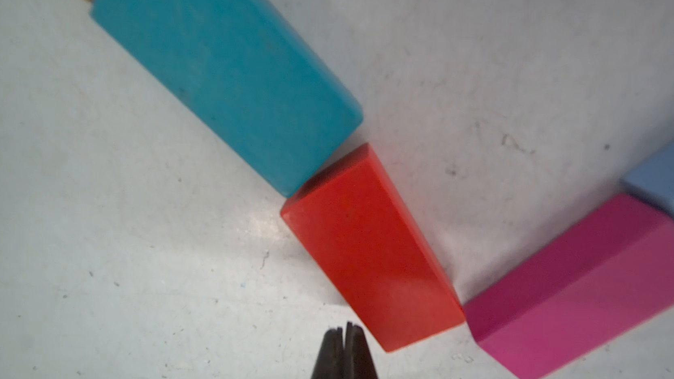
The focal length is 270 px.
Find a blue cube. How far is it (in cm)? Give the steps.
Pixel: (179, 4)
Opposite edges: (179, 99), (269, 3)
Apparent size = sqrt((269 - 179)^2 + (99 - 3)^2) = 132 px
Actual size ≈ 3.0 cm
Distance = focal length * actual size / apparent size = 270 * 3.0 / 132 = 6.1 cm
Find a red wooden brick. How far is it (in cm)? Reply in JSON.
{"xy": [346, 214], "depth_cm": 7.1}
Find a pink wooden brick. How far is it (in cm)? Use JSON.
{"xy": [622, 266], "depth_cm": 7.2}
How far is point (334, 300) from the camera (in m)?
0.105
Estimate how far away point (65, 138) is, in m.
0.085
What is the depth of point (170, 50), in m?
0.062
